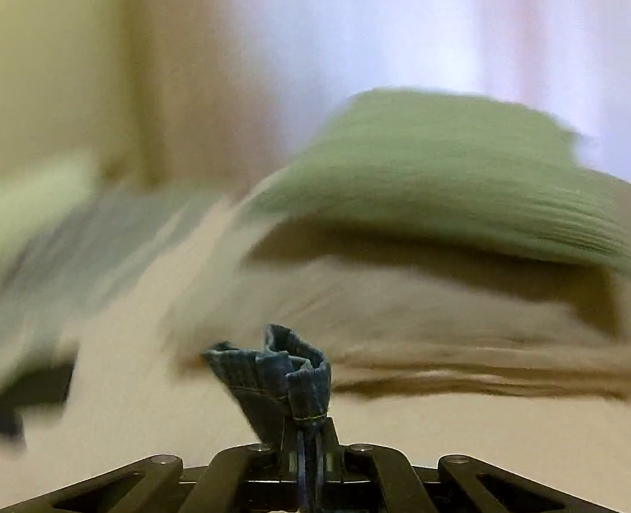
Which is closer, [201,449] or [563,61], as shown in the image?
[201,449]

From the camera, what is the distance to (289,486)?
0.08m

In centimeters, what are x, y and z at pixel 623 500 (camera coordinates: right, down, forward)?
(27.1, 19.5, 26.2)

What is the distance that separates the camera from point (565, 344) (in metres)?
0.39

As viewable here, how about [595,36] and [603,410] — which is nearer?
[603,410]

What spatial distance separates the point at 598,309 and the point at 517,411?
5.54 inches

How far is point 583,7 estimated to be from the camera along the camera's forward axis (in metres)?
1.11

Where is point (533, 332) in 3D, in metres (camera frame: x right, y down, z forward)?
(0.222, 0.071, 0.401)

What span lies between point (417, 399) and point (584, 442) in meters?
0.18

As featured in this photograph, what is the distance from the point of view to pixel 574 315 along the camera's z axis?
1.295 feet

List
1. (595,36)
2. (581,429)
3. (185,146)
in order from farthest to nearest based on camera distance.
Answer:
1. (185,146)
2. (595,36)
3. (581,429)

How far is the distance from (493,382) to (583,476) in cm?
13.8

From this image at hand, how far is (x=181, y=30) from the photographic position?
1411 mm

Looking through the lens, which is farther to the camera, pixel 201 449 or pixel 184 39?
pixel 184 39

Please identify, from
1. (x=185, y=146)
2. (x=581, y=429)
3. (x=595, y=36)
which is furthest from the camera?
(x=185, y=146)

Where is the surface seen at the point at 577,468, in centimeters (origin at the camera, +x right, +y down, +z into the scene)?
(24.0, 17.9, 30.8)

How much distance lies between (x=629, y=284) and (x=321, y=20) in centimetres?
128.1

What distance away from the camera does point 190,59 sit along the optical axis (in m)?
1.46

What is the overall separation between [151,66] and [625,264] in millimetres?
1633

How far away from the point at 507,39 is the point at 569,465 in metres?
1.37

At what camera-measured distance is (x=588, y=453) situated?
320 millimetres

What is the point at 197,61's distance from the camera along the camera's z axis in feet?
4.78

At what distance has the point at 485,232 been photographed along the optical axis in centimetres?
40.5
